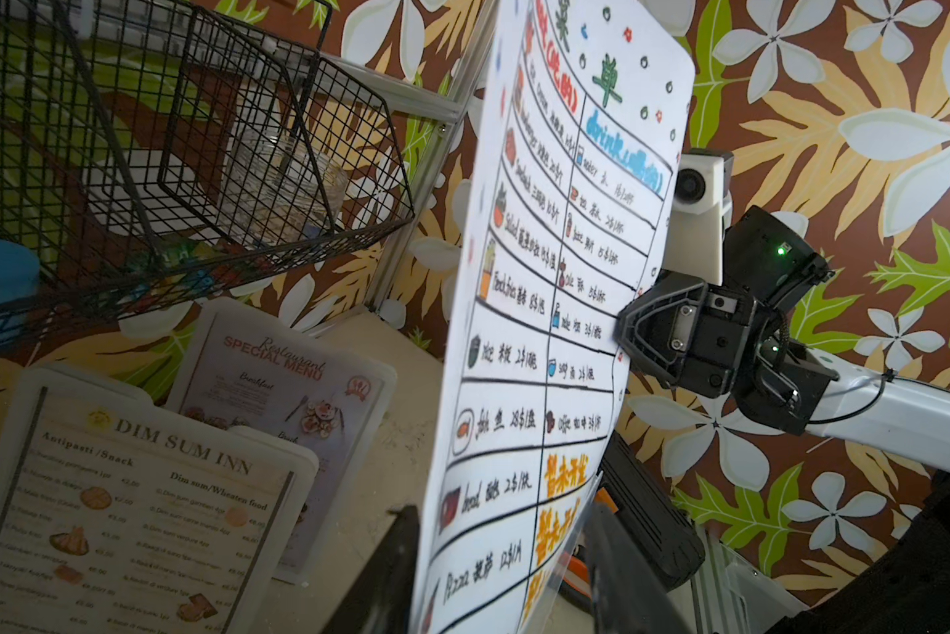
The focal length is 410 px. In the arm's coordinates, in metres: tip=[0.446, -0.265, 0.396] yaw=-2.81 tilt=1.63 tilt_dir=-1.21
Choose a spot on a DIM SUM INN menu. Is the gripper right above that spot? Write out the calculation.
DIM SUM INN menu: at (136, 515)
Spot straight below the gripper: (478, 571)
Offset right in the picture ≈ -0.147 m
Offset up in the picture ≈ 0.118 m
Picture right, in the arm's axes = (cos(yaw), sin(yaw)) = (cos(-2.81), sin(-2.81)) = (-0.946, -0.326)
Picture up, in the arm's axes = (-sin(yaw), cos(yaw)) = (0.326, -0.946)
Move = offset right * picture right + offset up * picture up = -0.147 * (-0.946, -0.326) + 0.118 * (0.326, -0.946) = (0.178, -0.064) m
Target = tip + move = (0.446, -0.265) + (0.178, -0.064) = (0.624, -0.329) m
Distance to move = sqrt(0.178^2 + (-0.064)^2) = 0.189 m
Lined up (within 0.02 m)? 0.189 >= 0.02, so no
